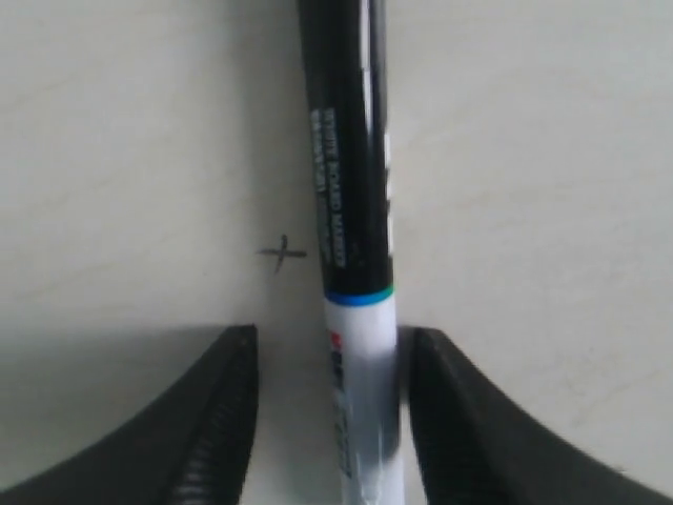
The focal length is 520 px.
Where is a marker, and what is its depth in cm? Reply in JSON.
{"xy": [342, 32], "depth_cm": 8.4}
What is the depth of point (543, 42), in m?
0.098
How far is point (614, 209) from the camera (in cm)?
11.0
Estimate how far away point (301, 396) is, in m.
0.127
